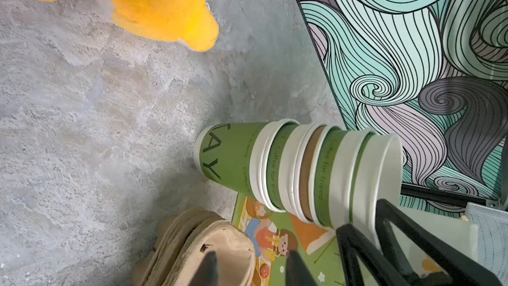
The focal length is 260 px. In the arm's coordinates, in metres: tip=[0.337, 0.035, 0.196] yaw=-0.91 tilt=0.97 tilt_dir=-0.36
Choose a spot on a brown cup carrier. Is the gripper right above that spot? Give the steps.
Brown cup carrier: pixel (196, 234)
Spot straight below the gripper: (63, 178)
Offset right in the image ≈ 0.076 m
Offset up in the image ≈ -0.050 m
Image right, in the arm's axes = (cos(yaw), sin(yaw)) = (cos(-0.91), sin(-0.91)) = (0.614, -0.790)
Image up, in the arm's axes = (-sin(yaw), cos(yaw)) = (0.790, 0.614)
Move = offset right × image right + offset up × image up = 0.076 × (0.614, -0.790) + (-0.050) × (0.790, 0.614) = (0.007, -0.091) m
New position = tip + move = (0.337, 0.035) + (0.007, -0.091) = (0.344, -0.056) m
Length of the move = √(0.007² + (-0.091)²) = 0.091 m
Lined up (within 0.02 m)? 0.091 ≥ 0.02, so no
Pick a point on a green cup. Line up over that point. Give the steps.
Green cup: pixel (225, 142)
Spot straight below the gripper: (63, 178)
Offset right in the image ≈ 0.138 m
Offset up in the image ≈ 0.016 m
Image right, in the arm's axes = (cos(yaw), sin(yaw)) = (cos(-0.91), sin(-0.91)) = (0.614, -0.790)
Image up, in the arm's axes = (-sin(yaw), cos(yaw)) = (0.790, 0.614)
Move = offset right × image right + offset up × image up = 0.138 × (0.614, -0.790) + 0.016 × (0.790, 0.614) = (0.097, -0.099) m
New position = tip + move = (0.337, 0.035) + (0.097, -0.099) = (0.434, -0.064) m
Length of the move = √(0.097² + (-0.099)²) = 0.139 m
Lined up already (within 0.02 m)? 0.139 ≥ 0.02, so no
